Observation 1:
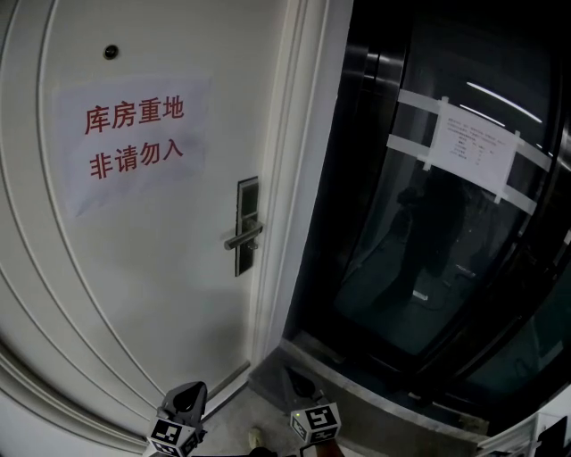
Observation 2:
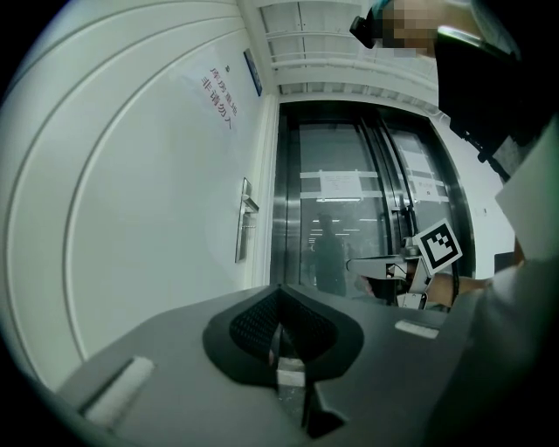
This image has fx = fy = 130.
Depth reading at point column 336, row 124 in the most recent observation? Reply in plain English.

Relative to the camera, point column 336, row 124 in the most recent observation sits at a depth of 112.4 cm.

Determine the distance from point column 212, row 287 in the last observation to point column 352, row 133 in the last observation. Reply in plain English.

Measured in 3D, the distance from point column 212, row 287 in the last observation to point column 352, row 133 in the last observation is 158.7 cm.

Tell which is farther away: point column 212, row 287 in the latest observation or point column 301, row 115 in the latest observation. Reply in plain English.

Seen from the camera, of point column 212, row 287 in the latest observation and point column 301, row 115 in the latest observation the further one is point column 301, row 115 in the latest observation.

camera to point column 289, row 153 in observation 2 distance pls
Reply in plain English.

The depth at point column 289, row 153 in observation 2 is 108.7 cm.

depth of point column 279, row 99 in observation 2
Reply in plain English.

The z-distance from the camera to point column 279, row 99 in observation 2 is 119.1 cm.

